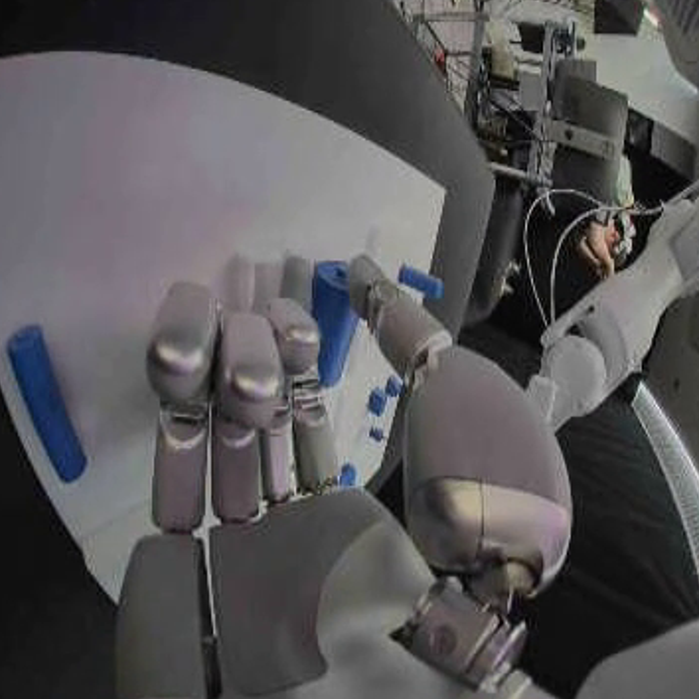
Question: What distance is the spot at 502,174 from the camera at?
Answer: roughly 105.7cm

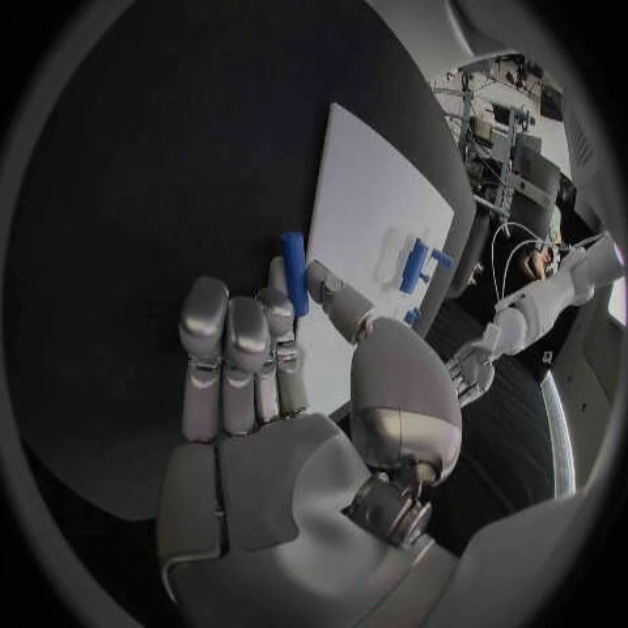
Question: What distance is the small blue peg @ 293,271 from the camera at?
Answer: roughly 11.9cm

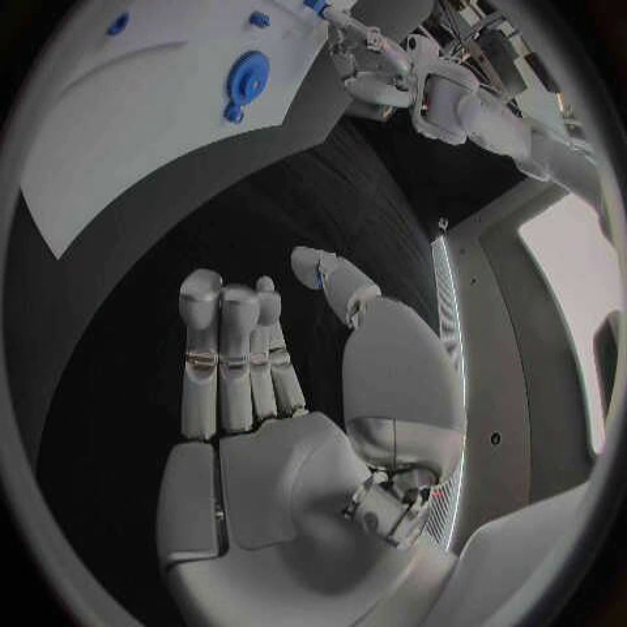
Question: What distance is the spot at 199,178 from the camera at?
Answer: roughly 22.0cm

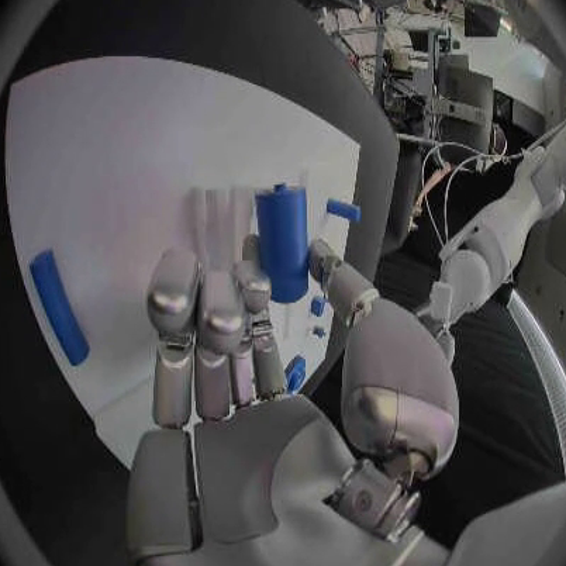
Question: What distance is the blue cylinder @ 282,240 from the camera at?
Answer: roughly 11.4cm

